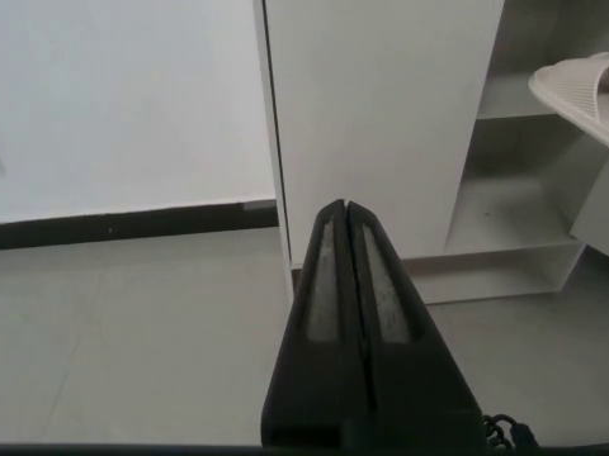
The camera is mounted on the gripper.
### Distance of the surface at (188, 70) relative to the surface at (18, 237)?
49.7 cm.

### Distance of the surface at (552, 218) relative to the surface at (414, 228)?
26.7 cm.

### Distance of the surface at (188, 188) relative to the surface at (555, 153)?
64.5 cm.

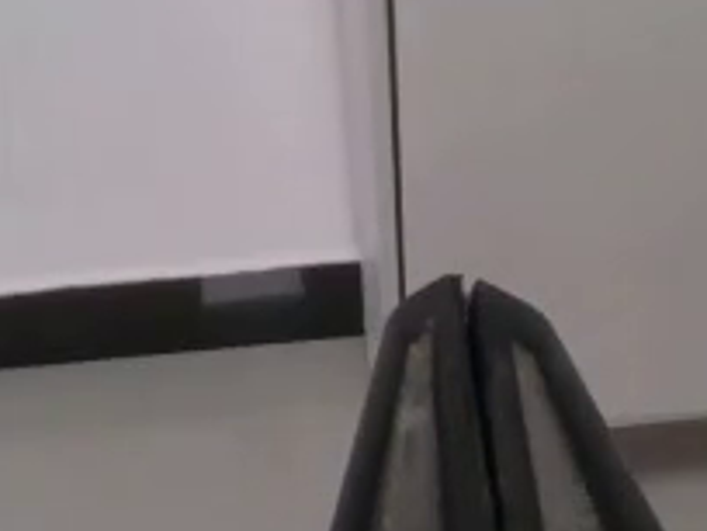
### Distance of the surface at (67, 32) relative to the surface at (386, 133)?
30.9 cm.

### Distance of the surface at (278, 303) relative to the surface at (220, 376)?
6.9 cm.

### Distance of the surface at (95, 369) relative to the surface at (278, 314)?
14.3 cm.

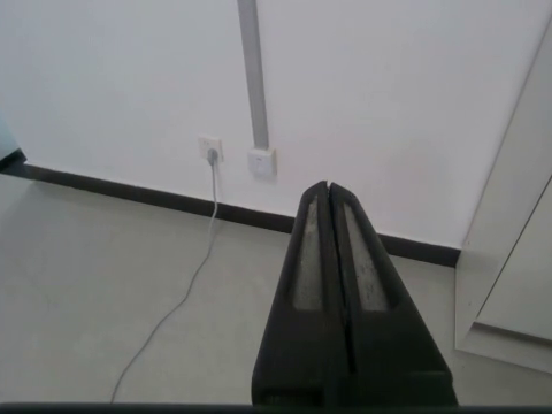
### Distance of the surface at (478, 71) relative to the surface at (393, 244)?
47.0 cm.

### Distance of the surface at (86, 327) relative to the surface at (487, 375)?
93.7 cm.

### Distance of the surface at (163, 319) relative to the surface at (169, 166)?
43.0 cm.

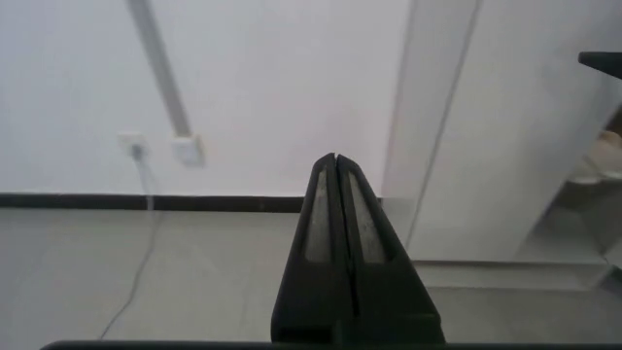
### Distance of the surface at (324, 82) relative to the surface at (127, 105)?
47.3 cm.

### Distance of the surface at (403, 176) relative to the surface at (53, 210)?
105.7 cm.

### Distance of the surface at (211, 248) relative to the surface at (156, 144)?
31.6 cm.

